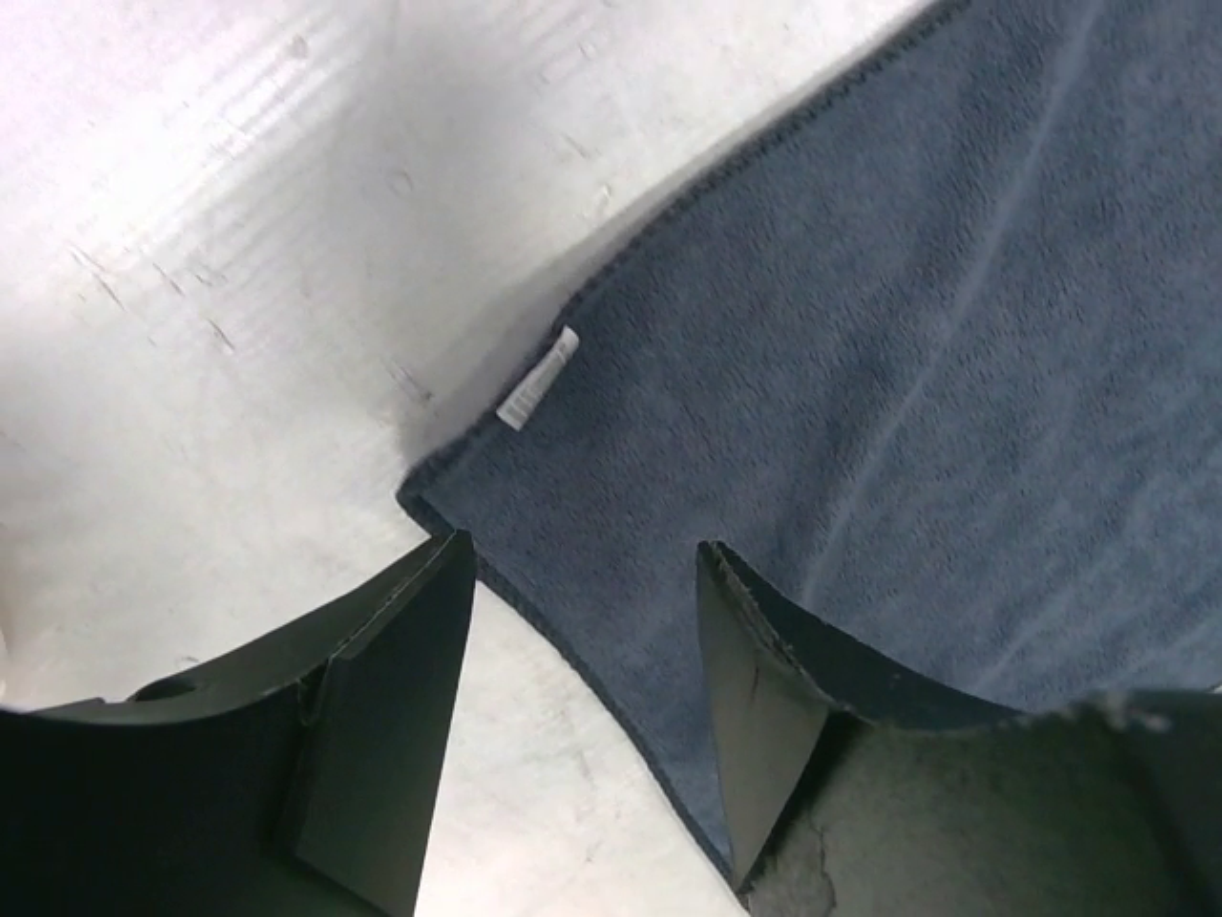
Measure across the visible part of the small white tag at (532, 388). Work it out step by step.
Physical size ≈ 2.7 cm
Edge pixels: (505, 423), (576, 335)
Size in pixels = √((576 − 505)² + (423 − 335)²) = 113 px
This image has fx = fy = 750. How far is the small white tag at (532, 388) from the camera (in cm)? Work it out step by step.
Depth = focal length × physical size / size in pixels = 750 × 2.7 / 113 = 17.9 cm
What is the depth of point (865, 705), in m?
0.071
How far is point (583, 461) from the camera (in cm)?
19.2
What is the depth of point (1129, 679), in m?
0.287
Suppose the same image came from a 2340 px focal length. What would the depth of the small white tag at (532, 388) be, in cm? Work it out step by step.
Depth = focal length × physical size / size in pixels = 2340 × 2.7 / 113 = 55.9 cm
